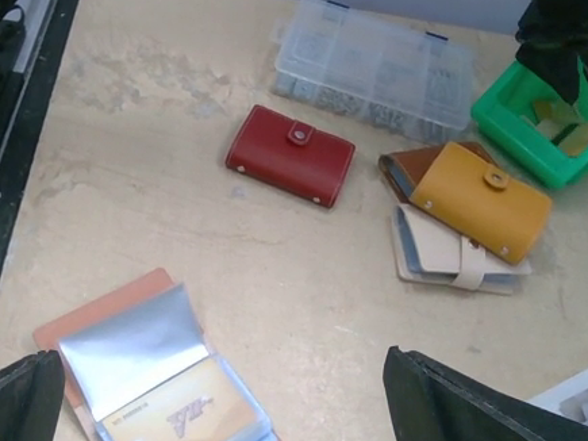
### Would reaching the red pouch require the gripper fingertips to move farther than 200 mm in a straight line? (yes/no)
yes

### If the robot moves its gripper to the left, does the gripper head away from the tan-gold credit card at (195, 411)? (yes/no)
no

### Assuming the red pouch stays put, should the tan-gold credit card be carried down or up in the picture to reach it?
up

